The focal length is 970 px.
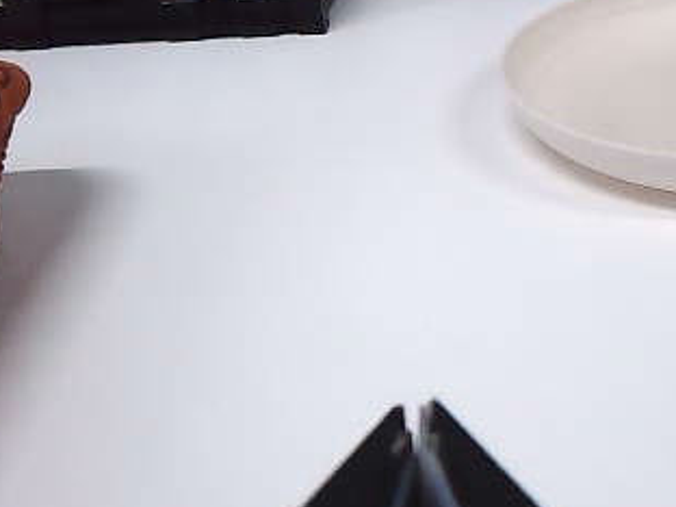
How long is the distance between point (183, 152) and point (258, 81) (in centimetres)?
8.0

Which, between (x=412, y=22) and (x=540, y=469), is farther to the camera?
(x=412, y=22)

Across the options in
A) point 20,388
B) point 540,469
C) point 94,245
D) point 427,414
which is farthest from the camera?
point 94,245

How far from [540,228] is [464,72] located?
15.7 centimetres

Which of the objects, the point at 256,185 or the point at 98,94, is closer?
the point at 256,185

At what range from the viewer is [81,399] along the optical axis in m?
0.322

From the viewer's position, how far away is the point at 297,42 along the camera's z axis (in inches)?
22.34

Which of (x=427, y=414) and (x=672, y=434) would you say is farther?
(x=672, y=434)

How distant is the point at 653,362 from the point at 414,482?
202 mm

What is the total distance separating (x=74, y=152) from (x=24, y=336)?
0.488 feet

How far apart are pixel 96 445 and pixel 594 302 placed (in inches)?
6.50

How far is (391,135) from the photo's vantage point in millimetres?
450

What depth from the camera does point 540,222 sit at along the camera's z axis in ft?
1.206

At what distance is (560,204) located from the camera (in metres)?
0.376

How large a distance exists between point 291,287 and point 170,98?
20.1 cm

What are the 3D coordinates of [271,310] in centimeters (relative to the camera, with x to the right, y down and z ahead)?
(-2.3, 2.0, 34.7)

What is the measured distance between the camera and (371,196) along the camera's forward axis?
1.330 feet

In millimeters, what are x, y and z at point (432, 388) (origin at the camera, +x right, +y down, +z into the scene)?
(29, 42, 300)

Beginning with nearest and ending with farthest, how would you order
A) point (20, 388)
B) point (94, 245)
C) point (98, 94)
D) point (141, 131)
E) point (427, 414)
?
point (427, 414) → point (20, 388) → point (94, 245) → point (141, 131) → point (98, 94)

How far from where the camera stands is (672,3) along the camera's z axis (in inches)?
18.79

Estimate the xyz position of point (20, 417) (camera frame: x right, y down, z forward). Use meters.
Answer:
(-0.099, 0.052, 0.319)

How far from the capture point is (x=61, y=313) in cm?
36.5

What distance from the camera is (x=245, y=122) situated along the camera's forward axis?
0.484 metres
